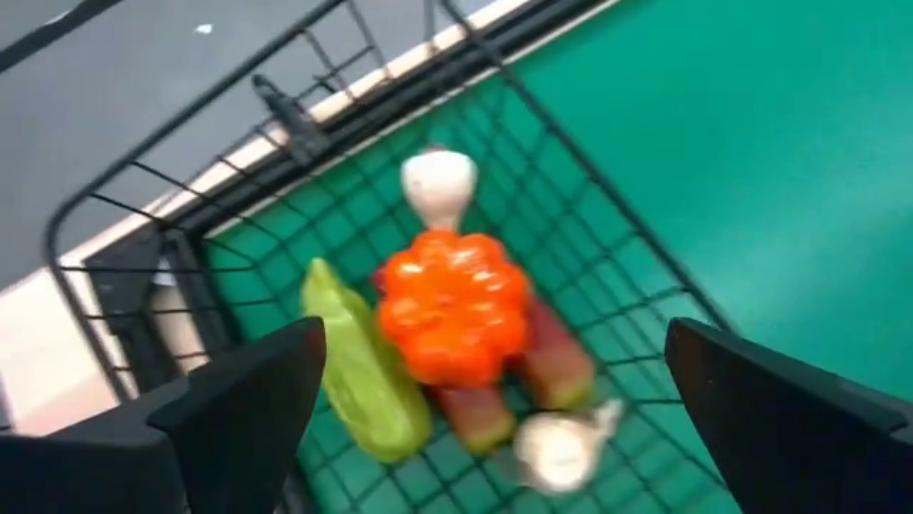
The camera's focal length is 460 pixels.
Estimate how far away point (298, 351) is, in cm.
9.2
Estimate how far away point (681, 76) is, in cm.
31.7
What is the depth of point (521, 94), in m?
0.198
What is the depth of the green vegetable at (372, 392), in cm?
27.7
